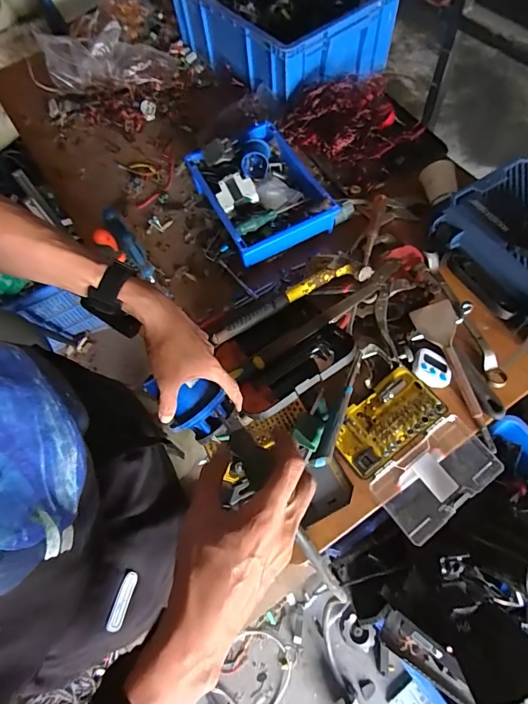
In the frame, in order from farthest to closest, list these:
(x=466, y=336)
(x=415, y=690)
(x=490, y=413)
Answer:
(x=415, y=690) → (x=466, y=336) → (x=490, y=413)

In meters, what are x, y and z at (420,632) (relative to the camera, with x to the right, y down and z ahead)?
(0.298, 0.533, 0.769)

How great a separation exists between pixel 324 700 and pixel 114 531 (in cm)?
112.6

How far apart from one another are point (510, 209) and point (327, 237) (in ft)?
1.11

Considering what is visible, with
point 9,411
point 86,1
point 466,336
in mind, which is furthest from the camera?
point 86,1

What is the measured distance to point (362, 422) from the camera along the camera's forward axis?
26.77 inches

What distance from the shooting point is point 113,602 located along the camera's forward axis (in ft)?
1.26

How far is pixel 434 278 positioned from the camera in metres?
0.79

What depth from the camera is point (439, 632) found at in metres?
0.75

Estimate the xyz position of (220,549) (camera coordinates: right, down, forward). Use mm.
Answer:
(-31, 140, 287)

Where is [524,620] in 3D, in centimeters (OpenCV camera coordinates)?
(50.4, 51.9, 78.4)

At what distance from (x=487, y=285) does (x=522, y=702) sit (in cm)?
69.5

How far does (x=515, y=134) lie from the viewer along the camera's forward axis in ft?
3.72

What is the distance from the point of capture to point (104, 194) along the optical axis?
1001 millimetres

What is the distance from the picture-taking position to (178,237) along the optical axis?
0.91 meters

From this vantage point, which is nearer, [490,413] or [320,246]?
[490,413]

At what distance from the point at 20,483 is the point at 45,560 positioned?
5.3 centimetres

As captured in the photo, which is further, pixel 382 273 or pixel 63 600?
pixel 382 273

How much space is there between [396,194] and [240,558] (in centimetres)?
83.9

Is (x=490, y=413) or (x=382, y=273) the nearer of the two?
(x=490, y=413)

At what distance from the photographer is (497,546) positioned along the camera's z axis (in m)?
0.81

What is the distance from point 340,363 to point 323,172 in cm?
51.7

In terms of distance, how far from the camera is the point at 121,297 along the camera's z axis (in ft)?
1.37
